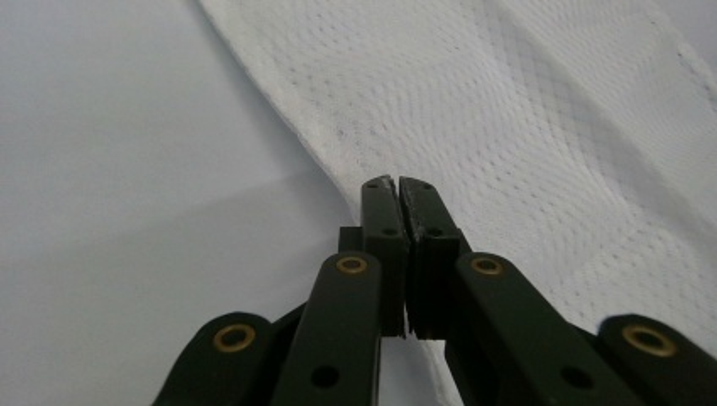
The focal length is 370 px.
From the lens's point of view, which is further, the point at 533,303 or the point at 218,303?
the point at 218,303

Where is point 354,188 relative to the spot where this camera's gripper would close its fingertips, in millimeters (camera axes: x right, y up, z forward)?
(-11, 12, 8)

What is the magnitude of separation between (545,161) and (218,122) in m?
0.142

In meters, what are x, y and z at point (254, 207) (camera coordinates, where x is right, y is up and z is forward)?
(-0.034, -0.001, 0.120)

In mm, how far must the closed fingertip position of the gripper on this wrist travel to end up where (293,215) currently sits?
33

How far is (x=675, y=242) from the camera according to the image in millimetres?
171

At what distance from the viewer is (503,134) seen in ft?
0.552

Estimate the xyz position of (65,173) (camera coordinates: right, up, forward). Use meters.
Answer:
(-0.087, 0.009, 0.108)

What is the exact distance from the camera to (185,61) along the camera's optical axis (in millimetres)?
134

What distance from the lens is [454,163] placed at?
0.152m

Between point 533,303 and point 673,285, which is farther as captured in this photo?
point 673,285

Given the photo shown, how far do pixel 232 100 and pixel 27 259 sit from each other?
0.076m

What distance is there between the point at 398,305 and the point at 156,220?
77mm

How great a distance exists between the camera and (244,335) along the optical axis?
6.1cm

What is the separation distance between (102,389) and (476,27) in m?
0.210

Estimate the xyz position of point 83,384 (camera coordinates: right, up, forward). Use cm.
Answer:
(-6.8, -4.5, 9.0)

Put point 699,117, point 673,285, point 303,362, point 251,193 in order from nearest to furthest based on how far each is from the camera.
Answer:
point 303,362, point 251,193, point 673,285, point 699,117

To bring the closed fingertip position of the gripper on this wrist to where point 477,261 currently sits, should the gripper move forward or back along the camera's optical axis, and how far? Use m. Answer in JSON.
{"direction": "back", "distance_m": 0.038}

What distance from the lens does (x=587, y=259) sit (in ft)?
0.498

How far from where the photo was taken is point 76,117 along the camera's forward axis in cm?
11.5

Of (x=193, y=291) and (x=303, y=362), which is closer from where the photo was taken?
(x=303, y=362)

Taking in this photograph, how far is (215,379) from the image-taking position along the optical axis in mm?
51

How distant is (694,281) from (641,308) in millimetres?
39

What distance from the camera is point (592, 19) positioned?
229 millimetres

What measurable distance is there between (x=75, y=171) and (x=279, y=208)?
0.061 metres

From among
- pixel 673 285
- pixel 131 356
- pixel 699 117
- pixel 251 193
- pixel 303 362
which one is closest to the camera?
pixel 303 362

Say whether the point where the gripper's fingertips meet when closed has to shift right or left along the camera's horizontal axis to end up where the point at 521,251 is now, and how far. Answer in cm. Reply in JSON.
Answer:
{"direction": "right", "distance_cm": 5.2}
